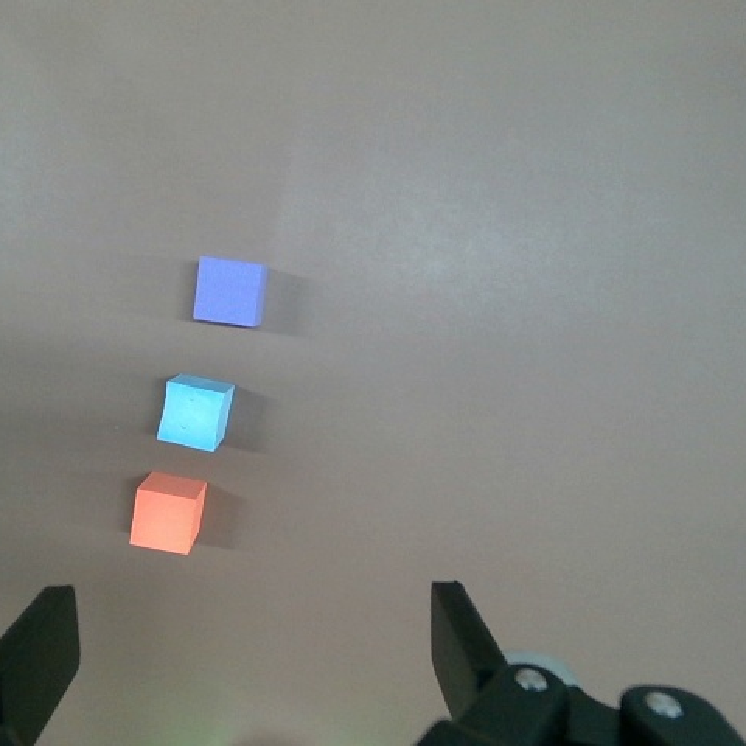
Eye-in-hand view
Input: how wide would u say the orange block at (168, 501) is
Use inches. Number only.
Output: 2.7
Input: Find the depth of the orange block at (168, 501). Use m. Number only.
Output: 0.611
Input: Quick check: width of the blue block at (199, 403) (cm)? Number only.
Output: 6.3
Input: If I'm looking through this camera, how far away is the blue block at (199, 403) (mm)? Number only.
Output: 594
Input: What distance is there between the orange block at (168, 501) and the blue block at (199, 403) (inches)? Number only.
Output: 4.2
